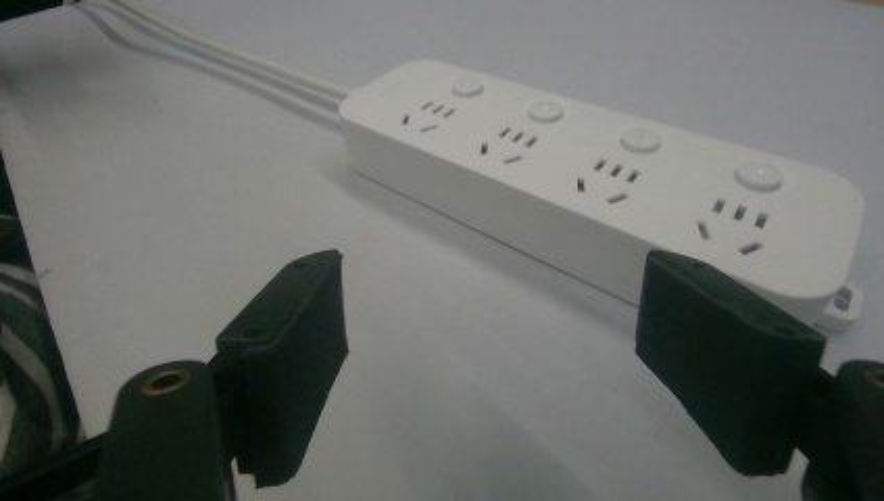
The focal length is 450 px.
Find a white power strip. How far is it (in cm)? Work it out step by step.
Position in the image: (580, 182)
Opposite edges: (345, 128), (847, 269)
Size in pixels = √((847 - 345)² + (269 - 128)²) = 521 px
Actual size ≈ 18.4 cm
Depth = focal length · actual size / size in pixels = 450 · 18.4 / 521 = 15.9 cm
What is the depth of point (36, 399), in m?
0.152
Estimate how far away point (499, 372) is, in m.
0.146
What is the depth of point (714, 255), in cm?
13.2
